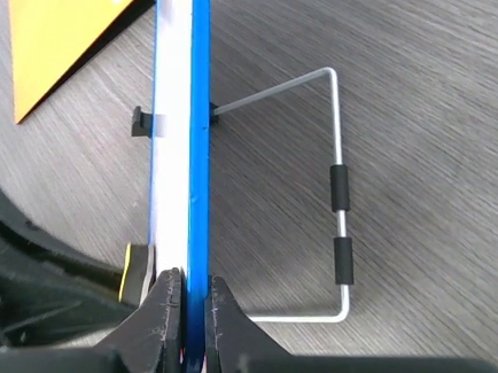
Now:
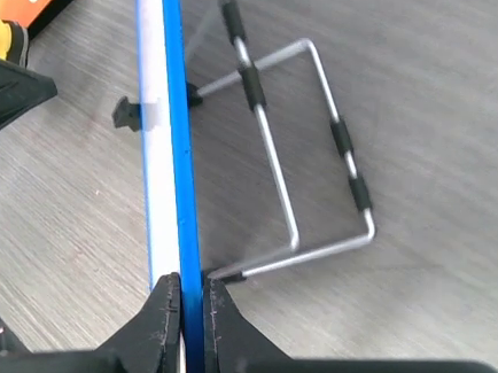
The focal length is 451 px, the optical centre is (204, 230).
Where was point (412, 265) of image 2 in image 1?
hidden
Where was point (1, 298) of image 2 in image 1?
hidden
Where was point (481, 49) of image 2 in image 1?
out of view
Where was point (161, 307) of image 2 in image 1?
on the gripper
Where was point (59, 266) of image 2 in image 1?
hidden
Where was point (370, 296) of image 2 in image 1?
out of view
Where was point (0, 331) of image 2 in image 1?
hidden
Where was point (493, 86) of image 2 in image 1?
out of view
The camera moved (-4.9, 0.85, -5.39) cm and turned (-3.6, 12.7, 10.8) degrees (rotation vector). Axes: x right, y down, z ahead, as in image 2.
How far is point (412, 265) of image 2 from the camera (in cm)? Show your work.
Same point in image 1: hidden, so can't triangulate
Depth by eye ≈ 29.6 cm
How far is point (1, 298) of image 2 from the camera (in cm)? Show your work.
Same point in image 1: hidden, so can't triangulate
Depth by eye ≈ 46.5 cm
